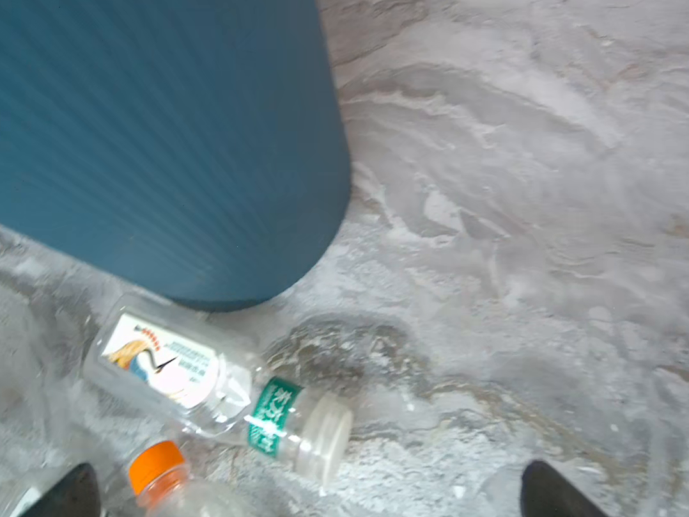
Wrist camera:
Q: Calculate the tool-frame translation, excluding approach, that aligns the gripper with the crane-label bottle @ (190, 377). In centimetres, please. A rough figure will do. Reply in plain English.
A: Move 6 centimeters to the left and 8 centimeters down.
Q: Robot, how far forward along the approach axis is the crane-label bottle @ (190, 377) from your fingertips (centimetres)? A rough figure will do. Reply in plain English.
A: That'd be 12 centimeters.
